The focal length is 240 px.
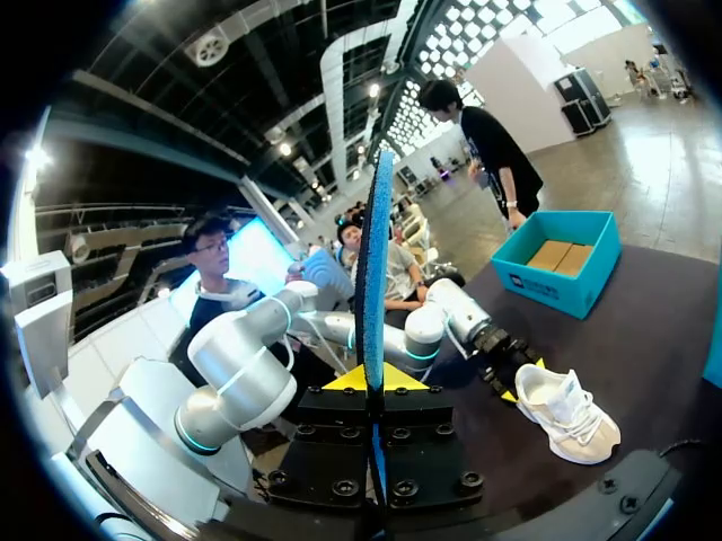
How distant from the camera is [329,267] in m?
3.27

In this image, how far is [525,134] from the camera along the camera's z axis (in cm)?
416.0

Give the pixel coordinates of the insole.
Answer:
(372, 259)

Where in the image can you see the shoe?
(566, 411)

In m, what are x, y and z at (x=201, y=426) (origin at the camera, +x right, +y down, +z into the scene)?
(-0.295, 0.251, 0.255)

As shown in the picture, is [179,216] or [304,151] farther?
[304,151]

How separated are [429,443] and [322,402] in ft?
0.13

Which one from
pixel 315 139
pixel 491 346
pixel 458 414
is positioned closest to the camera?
pixel 491 346

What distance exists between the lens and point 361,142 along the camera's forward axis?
677.6cm

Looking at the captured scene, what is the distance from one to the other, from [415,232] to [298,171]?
5714mm

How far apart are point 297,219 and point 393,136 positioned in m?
4.04

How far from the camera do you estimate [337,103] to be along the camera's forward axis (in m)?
4.52

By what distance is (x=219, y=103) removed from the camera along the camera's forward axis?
2790 millimetres

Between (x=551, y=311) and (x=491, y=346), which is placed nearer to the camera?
(x=491, y=346)

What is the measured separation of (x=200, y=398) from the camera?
0.28m

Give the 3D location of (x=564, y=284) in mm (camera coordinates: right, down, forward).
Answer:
(451, 18, 441)

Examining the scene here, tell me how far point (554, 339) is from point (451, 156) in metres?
7.54

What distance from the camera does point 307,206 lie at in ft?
22.69

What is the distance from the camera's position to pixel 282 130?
15.602 ft
